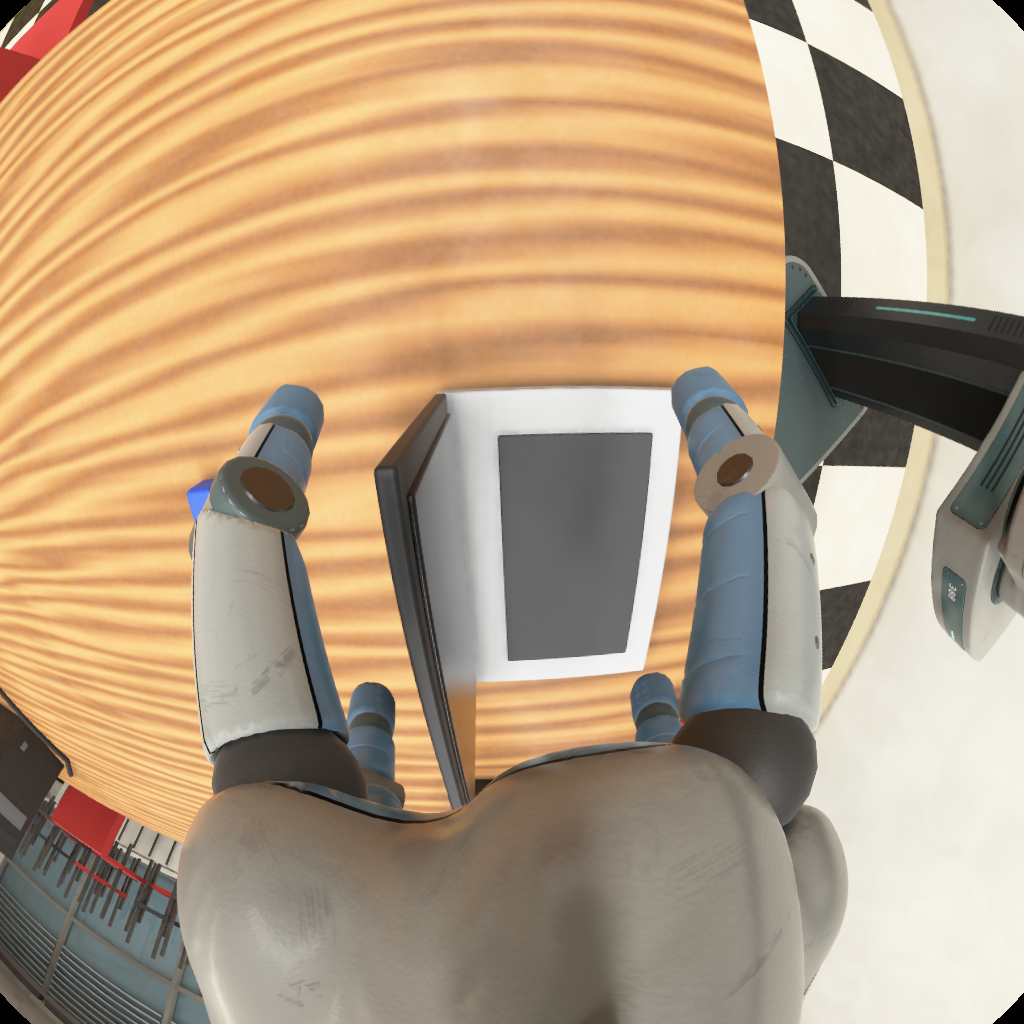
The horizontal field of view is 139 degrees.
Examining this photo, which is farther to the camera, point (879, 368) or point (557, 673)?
point (879, 368)

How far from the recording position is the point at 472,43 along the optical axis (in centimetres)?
16.6

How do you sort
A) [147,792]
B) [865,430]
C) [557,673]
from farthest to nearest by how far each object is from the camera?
[865,430] > [147,792] > [557,673]

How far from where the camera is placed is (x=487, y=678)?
1.213 feet

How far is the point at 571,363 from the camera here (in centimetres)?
27.4

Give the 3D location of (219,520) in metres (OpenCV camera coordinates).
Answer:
(-0.052, 0.002, 0.063)

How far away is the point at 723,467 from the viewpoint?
79 mm

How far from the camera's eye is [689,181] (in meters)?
0.22

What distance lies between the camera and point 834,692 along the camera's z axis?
1.64m

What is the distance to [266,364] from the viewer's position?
0.26 metres

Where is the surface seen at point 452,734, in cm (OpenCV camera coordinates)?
(-2.9, 10.9, 18.7)

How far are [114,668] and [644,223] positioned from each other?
2.703ft

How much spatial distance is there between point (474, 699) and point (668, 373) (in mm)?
292

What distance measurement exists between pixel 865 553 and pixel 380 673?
175.5 centimetres

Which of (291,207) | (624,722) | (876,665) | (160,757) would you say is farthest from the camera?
(876,665)

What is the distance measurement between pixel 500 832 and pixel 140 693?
72.6 cm

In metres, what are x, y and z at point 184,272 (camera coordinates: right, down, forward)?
(-0.257, -0.188, 0.223)

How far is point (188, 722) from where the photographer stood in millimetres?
440

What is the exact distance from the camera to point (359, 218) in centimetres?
22.5

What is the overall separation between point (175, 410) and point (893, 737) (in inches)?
97.74

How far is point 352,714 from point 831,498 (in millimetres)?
1525

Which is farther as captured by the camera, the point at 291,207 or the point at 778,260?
the point at 778,260

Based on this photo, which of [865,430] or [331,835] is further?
[865,430]
